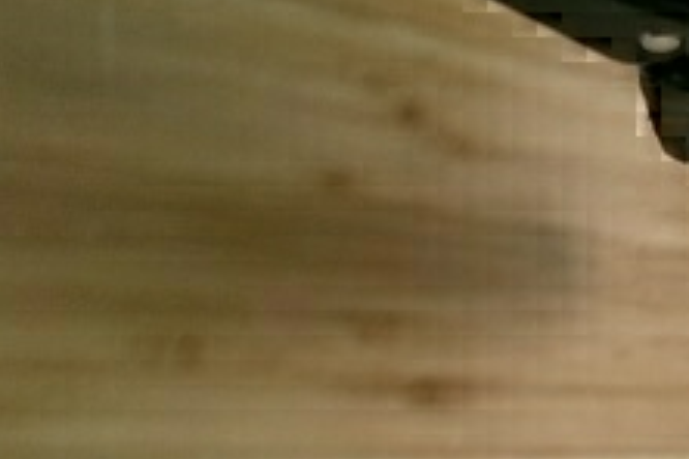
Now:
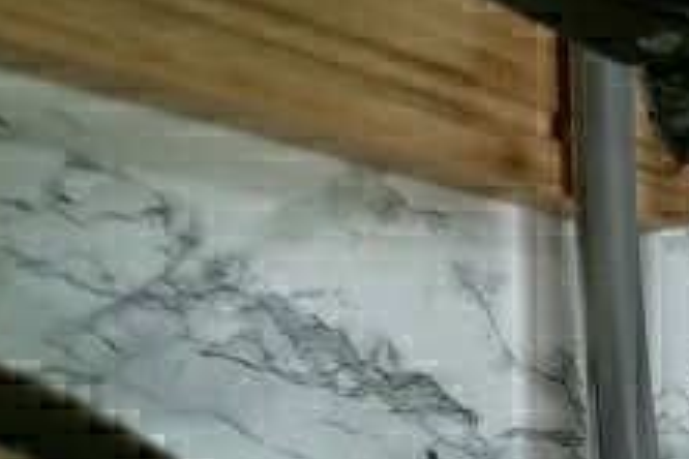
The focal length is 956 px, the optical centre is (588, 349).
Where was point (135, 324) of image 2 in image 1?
out of view
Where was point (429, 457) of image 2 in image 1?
out of view
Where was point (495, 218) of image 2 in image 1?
out of view
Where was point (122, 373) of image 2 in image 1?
out of view
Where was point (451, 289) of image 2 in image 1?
out of view
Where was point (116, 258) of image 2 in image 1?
out of view
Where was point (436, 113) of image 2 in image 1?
out of view
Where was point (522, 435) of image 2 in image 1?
out of view
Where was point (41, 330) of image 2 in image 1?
out of view
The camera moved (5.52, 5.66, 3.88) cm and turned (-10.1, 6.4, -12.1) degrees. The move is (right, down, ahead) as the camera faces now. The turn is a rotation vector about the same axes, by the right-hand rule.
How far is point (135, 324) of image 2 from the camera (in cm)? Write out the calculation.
Same point in image 1: out of view, so can't triangulate
Depth by eye ~ 20.5 cm
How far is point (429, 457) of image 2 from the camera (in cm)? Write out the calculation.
Same point in image 1: out of view, so can't triangulate
Depth by eye ~ 25.2 cm
